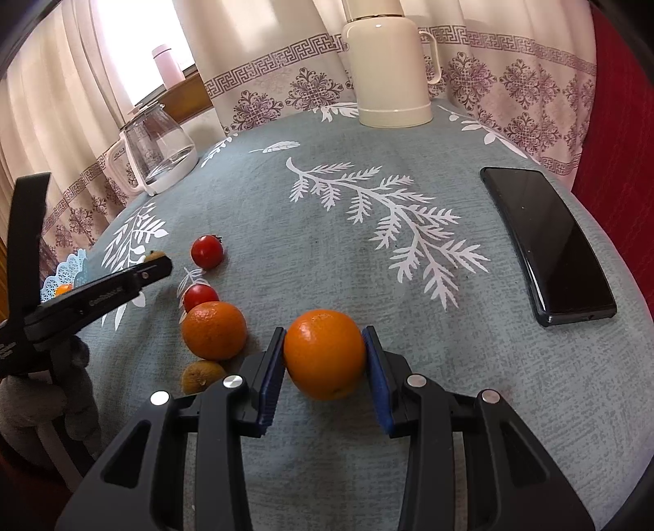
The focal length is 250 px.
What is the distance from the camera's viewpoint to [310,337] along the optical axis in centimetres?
9.7

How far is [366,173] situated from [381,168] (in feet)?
0.06

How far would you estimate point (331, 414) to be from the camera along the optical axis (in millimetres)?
106

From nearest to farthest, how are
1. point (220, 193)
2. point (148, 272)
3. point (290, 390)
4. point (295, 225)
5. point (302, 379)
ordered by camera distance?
point (302, 379), point (290, 390), point (148, 272), point (295, 225), point (220, 193)

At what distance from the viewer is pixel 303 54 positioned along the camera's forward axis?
1.367ft

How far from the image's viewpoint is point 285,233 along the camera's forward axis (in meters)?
0.21

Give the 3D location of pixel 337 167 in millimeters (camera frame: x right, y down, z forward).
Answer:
(13, -114, 265)

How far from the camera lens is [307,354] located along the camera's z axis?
93 millimetres

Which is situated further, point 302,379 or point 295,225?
point 295,225

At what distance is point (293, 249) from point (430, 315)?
113mm

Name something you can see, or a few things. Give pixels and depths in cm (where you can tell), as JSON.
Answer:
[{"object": "black phone", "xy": [548, 245]}, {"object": "red tomato", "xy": [199, 295], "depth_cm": 16.1}, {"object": "orange", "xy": [324, 353], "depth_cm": 9.3}, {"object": "brownish fruit", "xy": [201, 376], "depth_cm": 11.5}]

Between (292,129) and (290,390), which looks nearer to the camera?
(290,390)

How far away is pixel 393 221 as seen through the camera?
0.18 metres

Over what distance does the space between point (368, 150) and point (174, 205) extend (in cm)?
30.1

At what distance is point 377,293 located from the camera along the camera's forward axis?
14.8 centimetres

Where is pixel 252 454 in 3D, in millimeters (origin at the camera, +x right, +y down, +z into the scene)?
(-36, 92, 97)

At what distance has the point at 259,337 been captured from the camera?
0.15 meters

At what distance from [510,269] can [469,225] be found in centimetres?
4.8
